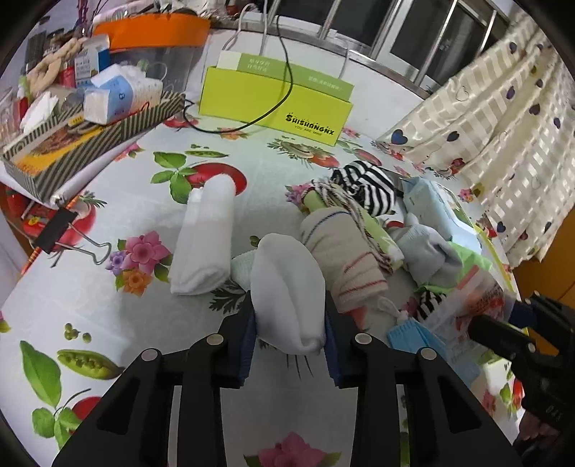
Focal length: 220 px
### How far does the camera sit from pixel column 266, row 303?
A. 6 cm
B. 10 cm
B.

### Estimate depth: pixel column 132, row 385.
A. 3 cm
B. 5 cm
B.

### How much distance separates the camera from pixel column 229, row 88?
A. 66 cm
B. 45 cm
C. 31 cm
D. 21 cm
C.

